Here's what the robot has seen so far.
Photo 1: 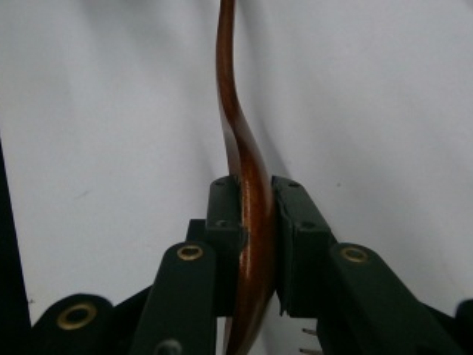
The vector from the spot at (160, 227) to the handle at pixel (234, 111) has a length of 5.9 centimetres.
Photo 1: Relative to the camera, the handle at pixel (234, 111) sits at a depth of 10.0 centimetres.
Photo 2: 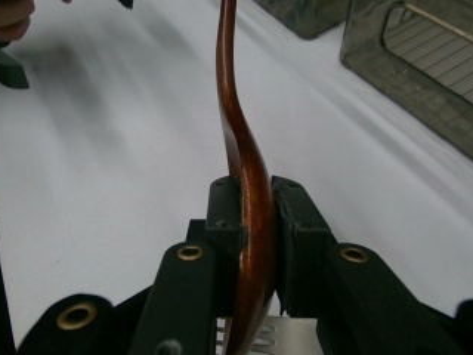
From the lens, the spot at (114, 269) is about 17.8 centimetres away.
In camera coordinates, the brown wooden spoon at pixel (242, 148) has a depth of 9.3 centimetres.
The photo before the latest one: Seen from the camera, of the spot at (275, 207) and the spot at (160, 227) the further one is the spot at (160, 227).
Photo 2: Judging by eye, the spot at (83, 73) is 27.2 centimetres from the camera.
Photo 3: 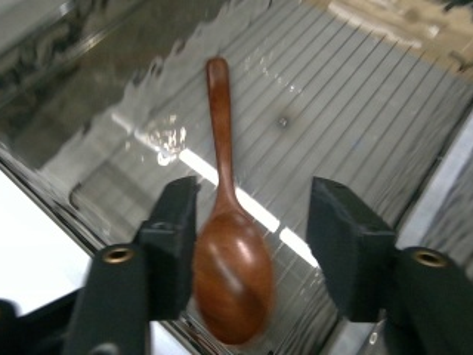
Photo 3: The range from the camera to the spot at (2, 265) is 17.6 centimetres.
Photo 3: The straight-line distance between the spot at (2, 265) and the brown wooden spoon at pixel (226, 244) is 13.1 centimetres.
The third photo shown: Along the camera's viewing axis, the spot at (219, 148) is 19.9 centimetres out.
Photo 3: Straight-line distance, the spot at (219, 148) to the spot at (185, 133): 2.9 centimetres.
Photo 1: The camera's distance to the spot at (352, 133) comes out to 14.2 centimetres.
